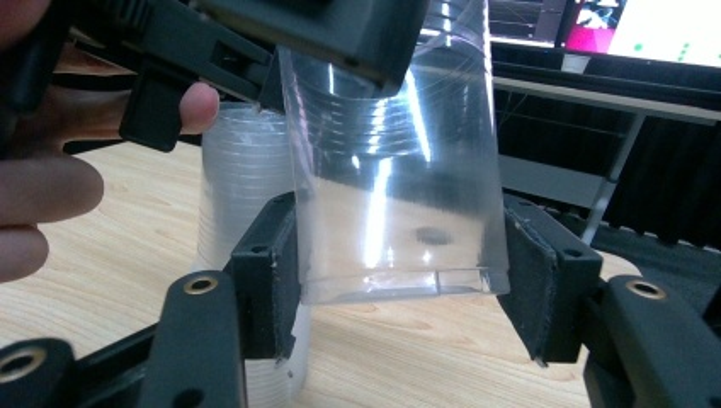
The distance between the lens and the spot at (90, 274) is 33.0 cm.
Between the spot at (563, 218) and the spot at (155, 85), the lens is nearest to the spot at (155, 85).
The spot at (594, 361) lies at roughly 6.8 cm from the camera.
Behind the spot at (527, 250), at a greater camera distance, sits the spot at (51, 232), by 30.2 cm.
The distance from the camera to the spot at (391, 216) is 7.6 cm.
